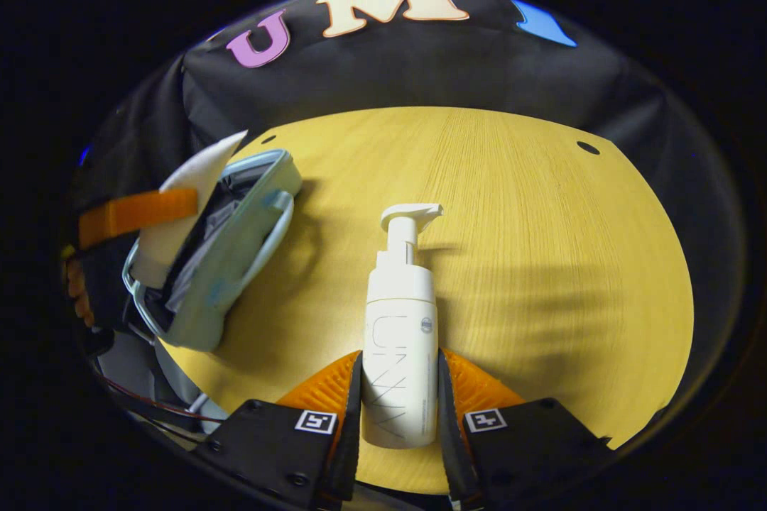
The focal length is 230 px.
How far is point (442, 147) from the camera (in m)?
0.353
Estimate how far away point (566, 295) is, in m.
0.186
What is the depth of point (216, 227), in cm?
30.5
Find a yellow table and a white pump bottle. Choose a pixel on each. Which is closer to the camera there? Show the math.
Yellow table: pixel (550, 213), depth ~ 24.3 cm
White pump bottle: pixel (401, 341), depth ~ 11.6 cm
Depths: 11.6 < 24.3
Closer: white pump bottle
